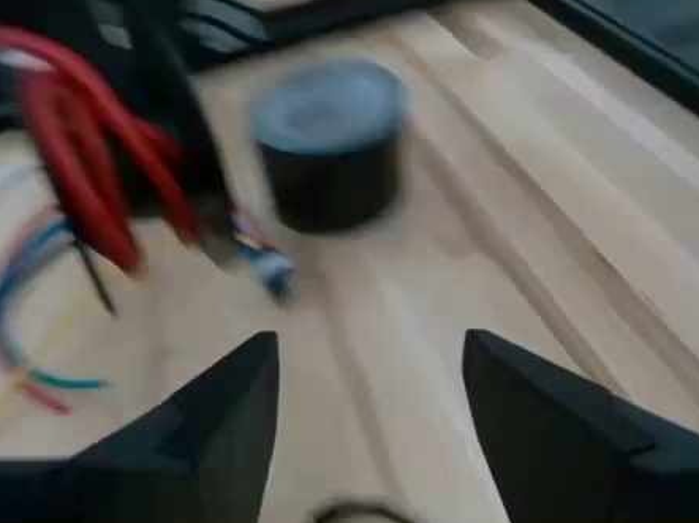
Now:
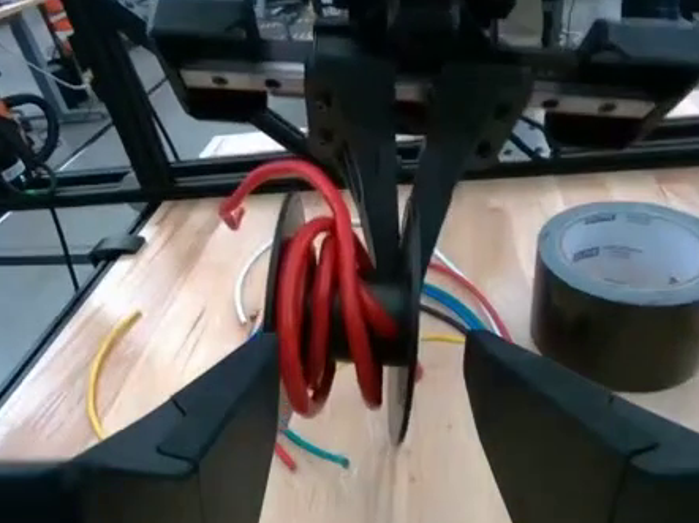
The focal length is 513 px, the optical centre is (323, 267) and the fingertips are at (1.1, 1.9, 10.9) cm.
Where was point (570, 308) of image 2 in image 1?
[292, 175]
